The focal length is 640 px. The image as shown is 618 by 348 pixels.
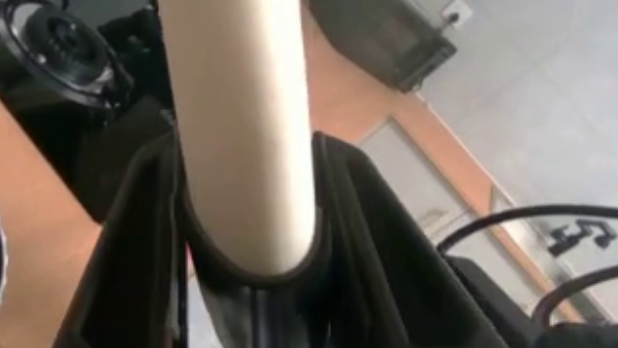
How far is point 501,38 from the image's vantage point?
2072mm

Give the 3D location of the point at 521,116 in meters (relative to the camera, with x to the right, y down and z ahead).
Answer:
(0.638, -0.178, 2.088)

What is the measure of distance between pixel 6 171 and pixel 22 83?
110 millimetres

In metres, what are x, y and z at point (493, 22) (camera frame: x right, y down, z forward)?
(0.553, -0.466, 2.072)

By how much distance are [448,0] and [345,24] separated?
384mm

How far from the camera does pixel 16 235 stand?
0.546m

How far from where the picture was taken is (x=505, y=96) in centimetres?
209.2

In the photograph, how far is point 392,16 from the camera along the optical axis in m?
1.890

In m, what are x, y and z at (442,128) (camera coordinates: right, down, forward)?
(0.411, -0.147, 2.113)

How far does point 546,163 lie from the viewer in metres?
2.090

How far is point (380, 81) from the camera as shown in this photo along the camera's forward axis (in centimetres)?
197.0

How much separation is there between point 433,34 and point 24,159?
153.1 cm

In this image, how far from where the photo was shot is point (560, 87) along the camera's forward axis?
80.68 inches

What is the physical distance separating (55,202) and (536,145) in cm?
176.2

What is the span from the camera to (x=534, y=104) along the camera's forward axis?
2.075 m

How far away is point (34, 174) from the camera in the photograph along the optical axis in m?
0.598
